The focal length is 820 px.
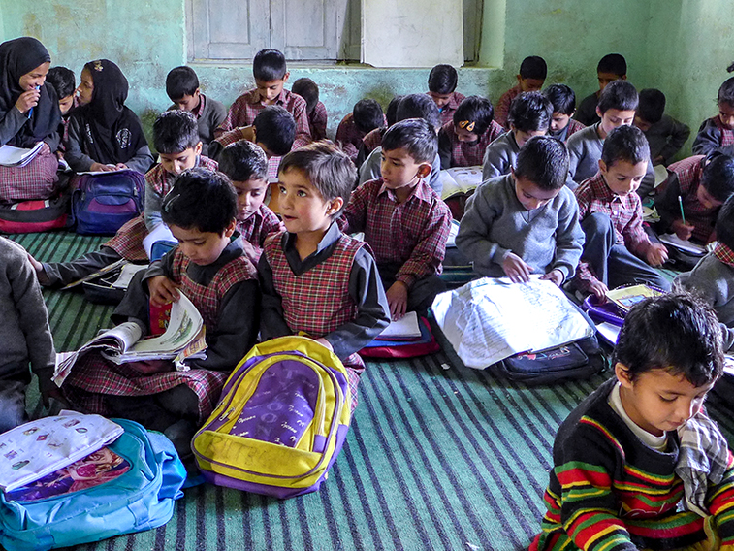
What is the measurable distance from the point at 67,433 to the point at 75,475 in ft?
0.45

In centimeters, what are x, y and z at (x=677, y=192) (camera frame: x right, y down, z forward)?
(164, -44, 444)

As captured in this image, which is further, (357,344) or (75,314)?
(75,314)

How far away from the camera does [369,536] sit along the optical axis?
198 centimetres

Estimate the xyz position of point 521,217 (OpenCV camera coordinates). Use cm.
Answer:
(59, -22, 317)

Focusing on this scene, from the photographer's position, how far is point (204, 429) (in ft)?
7.01

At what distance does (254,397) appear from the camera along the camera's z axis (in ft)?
7.11

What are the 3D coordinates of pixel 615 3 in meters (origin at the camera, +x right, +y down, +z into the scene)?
(1.96, -2.15, 6.64)

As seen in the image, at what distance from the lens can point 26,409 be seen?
2470mm

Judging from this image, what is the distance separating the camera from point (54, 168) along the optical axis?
14.8 ft

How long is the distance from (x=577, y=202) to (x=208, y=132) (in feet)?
9.01

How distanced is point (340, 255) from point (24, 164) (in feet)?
8.77

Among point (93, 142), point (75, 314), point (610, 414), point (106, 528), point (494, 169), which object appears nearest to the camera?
point (610, 414)

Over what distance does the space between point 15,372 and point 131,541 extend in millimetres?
721

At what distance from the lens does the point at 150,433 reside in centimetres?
213

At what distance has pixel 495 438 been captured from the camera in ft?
8.17

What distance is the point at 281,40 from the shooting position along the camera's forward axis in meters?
6.59

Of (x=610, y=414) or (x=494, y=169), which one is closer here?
(x=610, y=414)

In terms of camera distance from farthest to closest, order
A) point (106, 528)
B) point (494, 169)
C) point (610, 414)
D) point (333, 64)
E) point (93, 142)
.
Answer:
point (333, 64) → point (93, 142) → point (494, 169) → point (106, 528) → point (610, 414)

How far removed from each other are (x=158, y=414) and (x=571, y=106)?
399cm

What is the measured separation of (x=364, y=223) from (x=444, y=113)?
2684 mm

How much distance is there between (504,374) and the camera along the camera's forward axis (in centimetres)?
290
